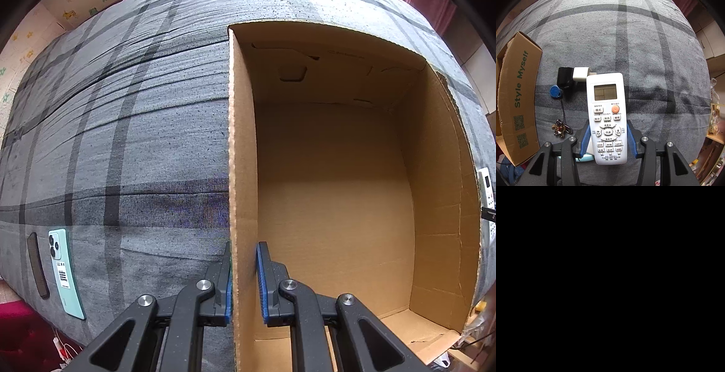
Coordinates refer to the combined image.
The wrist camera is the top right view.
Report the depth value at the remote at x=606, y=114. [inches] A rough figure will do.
I'd estimate 4 in.

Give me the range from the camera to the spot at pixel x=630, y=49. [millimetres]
167 mm from the camera.

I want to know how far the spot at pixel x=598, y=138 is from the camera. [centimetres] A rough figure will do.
Maybe 10 cm.

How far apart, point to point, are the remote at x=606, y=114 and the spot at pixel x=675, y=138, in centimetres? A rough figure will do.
Estimated: 20 cm.

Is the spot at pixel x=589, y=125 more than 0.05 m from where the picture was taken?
Yes.

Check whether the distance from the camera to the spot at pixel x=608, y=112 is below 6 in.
Yes.

